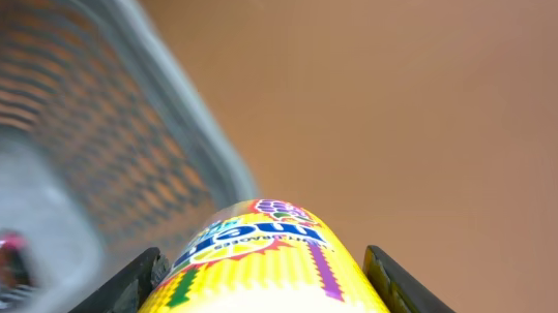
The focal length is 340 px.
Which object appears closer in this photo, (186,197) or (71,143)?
(186,197)

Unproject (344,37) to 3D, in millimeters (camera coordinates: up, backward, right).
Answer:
(144, -403, 78)

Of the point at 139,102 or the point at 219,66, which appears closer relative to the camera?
the point at 139,102

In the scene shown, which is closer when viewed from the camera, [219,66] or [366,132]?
[366,132]

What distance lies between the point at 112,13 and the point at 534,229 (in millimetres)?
490

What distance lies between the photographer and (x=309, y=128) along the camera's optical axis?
447 millimetres

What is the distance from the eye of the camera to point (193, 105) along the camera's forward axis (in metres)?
0.297

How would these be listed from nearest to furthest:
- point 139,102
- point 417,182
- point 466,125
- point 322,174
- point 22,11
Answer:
point 22,11, point 139,102, point 466,125, point 417,182, point 322,174

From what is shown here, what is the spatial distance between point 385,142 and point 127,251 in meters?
0.351

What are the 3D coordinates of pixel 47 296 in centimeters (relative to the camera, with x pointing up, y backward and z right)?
(-15.6, -36.1, -25.6)

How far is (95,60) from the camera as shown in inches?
12.50

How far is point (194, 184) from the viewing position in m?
0.330

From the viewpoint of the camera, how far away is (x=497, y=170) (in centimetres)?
38.3

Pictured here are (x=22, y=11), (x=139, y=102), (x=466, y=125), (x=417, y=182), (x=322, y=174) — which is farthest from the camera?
(x=322, y=174)

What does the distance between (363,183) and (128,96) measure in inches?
11.70

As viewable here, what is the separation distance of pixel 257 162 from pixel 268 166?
0.72 inches

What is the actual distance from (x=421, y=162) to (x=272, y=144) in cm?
19.3

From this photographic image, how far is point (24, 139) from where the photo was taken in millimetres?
395

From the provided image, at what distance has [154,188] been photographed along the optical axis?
36.1cm

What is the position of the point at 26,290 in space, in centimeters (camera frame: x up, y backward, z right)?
(-14.6, -35.1, -27.3)

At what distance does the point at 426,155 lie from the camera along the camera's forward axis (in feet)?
1.325

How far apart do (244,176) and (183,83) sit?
0.100 meters

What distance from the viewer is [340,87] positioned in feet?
1.374
